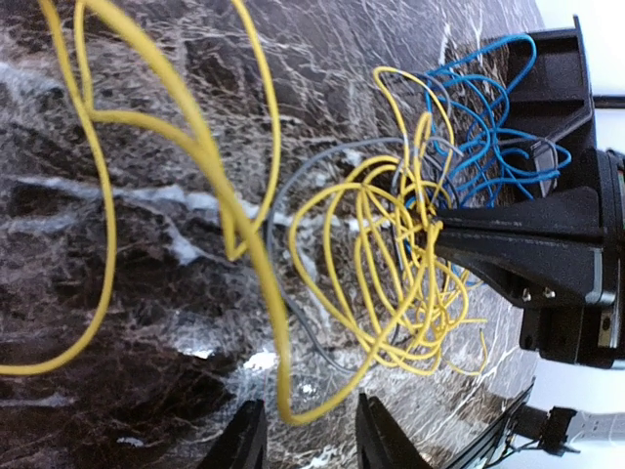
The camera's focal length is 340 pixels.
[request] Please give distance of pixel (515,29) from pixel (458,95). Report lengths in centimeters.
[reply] The distance separating pixel (515,29) and pixel (458,95) is roughly 22.8 cm.
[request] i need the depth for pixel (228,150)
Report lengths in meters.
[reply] Along the camera's viewing axis, pixel (228,150) is 0.091 m out.
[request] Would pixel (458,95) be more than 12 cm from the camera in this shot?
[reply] yes
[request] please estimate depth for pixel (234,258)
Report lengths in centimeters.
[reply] From the lens, pixel (234,258) is about 9.6 cm away.
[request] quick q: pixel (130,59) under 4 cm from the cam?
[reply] no
